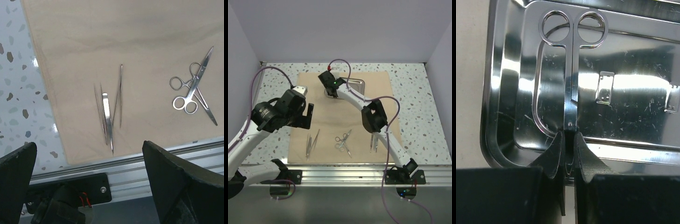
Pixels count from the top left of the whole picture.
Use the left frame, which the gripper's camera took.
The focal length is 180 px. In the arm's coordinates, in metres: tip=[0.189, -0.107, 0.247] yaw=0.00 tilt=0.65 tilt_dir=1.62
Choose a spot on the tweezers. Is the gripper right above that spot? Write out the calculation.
Tweezers: at (108, 112)
Where the gripper would land: (98, 103)
Offset right in the image ≈ 0.021 m
Offset up in the image ≈ -0.018 m
Image right, in the arm's axes = (cos(yaw), sin(yaw)) = (cos(0.00), sin(0.00)) = (1.000, 0.000)
Image up, in the arm's axes = (-sin(yaw), cos(yaw)) = (0.000, 1.000)
Move = offset right * image right + offset up * image up = 0.021 * (1.000, 0.000) + (-0.018) * (0.000, 1.000) = (0.021, -0.018) m
Goal = tip + move = (0.189, -0.107) + (0.021, -0.018) = (0.210, -0.125) m
Length of the move = sqrt(0.021^2 + (-0.018)^2) = 0.028 m
Lined up (within 0.02 m)? 0.028 >= 0.02, so no
